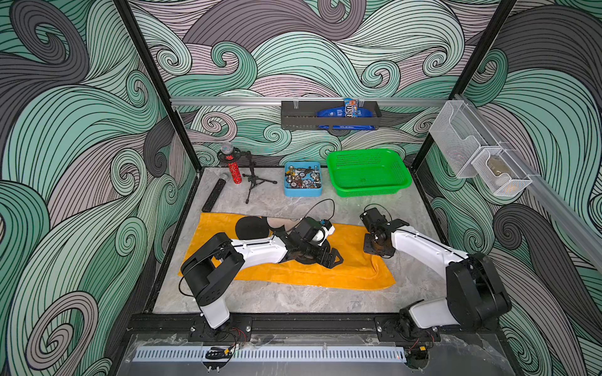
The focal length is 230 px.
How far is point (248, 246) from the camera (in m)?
0.53
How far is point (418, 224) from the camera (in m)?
1.01
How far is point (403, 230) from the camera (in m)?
0.60
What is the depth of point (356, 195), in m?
1.09
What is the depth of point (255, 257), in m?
0.53
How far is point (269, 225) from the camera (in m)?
0.98
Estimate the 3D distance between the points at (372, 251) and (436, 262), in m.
0.31
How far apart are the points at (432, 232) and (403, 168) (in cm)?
32.4
